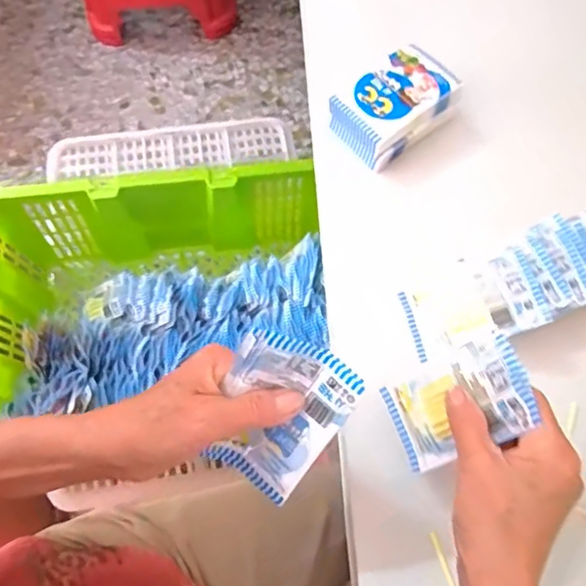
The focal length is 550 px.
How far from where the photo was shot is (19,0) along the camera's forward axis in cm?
145.4

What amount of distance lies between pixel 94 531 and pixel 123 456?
0.226 meters

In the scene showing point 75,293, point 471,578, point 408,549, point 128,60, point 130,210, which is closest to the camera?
point 471,578

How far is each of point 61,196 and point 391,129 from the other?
0.451 meters

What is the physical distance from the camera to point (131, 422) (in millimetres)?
312

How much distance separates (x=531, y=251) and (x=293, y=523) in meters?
0.326

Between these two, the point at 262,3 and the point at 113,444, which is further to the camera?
the point at 262,3

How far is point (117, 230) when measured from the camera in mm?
796

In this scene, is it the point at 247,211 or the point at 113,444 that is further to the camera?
the point at 247,211

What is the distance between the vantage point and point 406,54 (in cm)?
50.9

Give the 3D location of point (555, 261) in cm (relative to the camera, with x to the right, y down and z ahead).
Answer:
(20.8, -2.5, 43.7)

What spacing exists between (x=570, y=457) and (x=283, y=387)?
0.165 meters

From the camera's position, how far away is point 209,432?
1.029ft

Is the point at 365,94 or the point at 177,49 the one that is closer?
the point at 365,94

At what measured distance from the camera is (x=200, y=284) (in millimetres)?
750

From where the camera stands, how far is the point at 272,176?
0.732 m

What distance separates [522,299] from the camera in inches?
16.77

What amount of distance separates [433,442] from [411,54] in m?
0.350

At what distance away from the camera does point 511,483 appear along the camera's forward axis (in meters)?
0.299

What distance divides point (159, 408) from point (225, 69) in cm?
126.5

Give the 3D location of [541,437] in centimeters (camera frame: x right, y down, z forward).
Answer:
(14.3, 8.3, 31.7)

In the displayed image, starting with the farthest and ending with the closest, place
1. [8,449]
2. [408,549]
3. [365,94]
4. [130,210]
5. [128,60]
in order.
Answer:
1. [128,60]
2. [130,210]
3. [365,94]
4. [408,549]
5. [8,449]

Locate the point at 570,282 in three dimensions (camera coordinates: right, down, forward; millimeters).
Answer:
(219, -9, 435)
